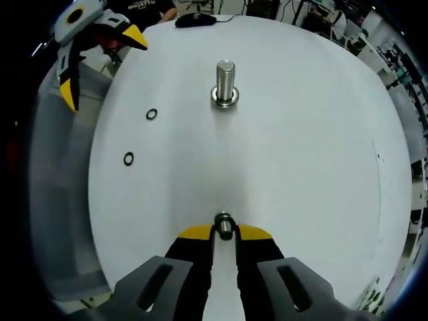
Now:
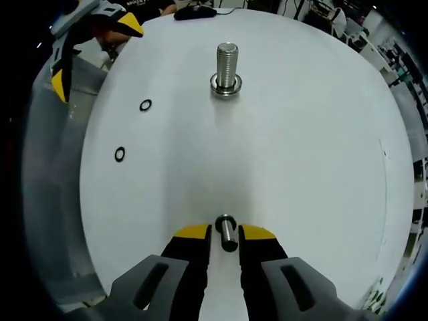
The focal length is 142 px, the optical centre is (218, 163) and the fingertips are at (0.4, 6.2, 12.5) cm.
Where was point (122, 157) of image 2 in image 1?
[131, 162]
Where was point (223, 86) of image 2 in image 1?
[222, 99]
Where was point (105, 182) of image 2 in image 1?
[114, 184]
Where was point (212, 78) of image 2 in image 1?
[212, 91]
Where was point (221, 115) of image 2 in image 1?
[220, 124]
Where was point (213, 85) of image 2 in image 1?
[213, 97]
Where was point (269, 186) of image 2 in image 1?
[264, 189]
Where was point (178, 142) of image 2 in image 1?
[182, 149]
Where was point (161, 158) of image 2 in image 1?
[166, 163]
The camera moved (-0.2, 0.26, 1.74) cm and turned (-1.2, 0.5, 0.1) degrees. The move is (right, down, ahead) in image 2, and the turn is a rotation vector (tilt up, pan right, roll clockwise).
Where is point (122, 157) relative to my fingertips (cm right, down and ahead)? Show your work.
Match in image 1: (131, 162)
Lens distortion: too large to triangulate
Depth ~ 14.1 cm
Right of the camera ~ -11.4 cm
Down from the camera ~ -0.7 cm
From the fingertips = (right, down, depth) - fingertips = (-11.4, -0.7, 14.1) - (0.4, 6.2, 12.5) = (-11.8, -6.9, 1.6) cm
Would the fingertips close on that exact spot? no
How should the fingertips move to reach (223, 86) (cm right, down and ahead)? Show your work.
Match in image 1: (222, 99)
Lens distortion: too large to triangulate
Depth ~ 13.7 cm
Right of the camera ~ 0.4 cm
Down from the camera ~ -8.3 cm
From the fingertips = (right, down, depth) - fingertips = (0.4, -8.3, 13.7) - (0.4, 6.2, 12.5) = (0.0, -14.5, 1.2) cm
Would the fingertips close on that exact spot? no
